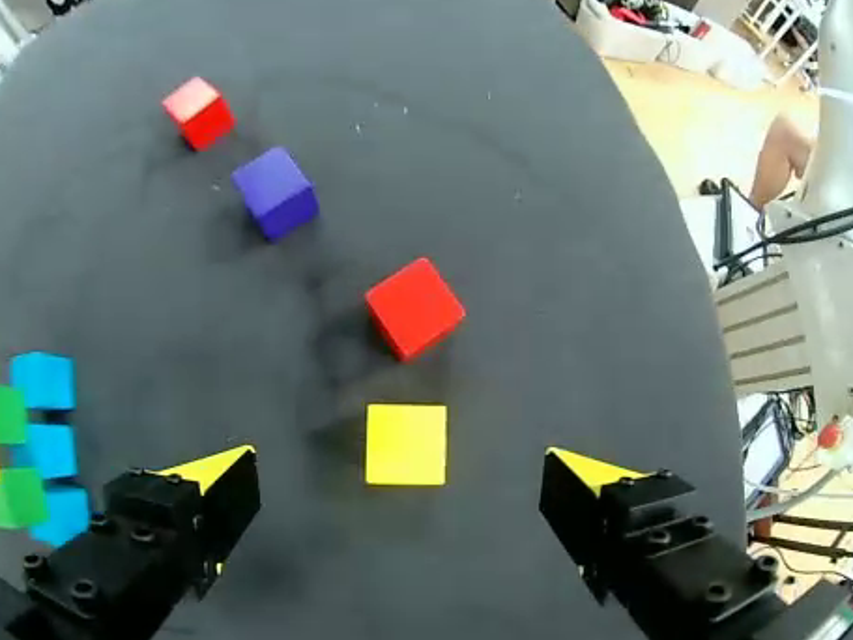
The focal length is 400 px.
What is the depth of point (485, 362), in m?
0.180
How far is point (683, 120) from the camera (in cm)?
116.8
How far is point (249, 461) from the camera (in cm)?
10.2
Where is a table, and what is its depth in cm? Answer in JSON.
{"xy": [569, 191], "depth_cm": 20.6}
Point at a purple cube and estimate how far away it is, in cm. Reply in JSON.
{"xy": [274, 195], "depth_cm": 16.6}
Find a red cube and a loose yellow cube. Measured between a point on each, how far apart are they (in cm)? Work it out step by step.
Red cube: at (416, 307), depth ≈ 15.4 cm
Loose yellow cube: at (404, 446), depth ≈ 14.1 cm
Offset across the image ≈ 5.2 cm
Depth offset = 15.4 − 14.1 = 1.3 cm
Total distance = √(offset across the image² + depth offset²) = √(5.2² + 1.3²) = 5.4 cm
